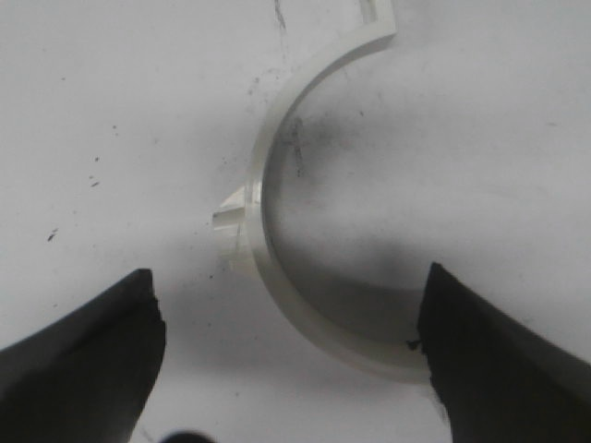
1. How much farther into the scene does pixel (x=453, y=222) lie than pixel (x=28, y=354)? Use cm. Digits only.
9.8
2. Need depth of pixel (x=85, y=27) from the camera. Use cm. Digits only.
16.7
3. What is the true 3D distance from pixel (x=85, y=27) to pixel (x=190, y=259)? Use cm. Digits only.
9.4
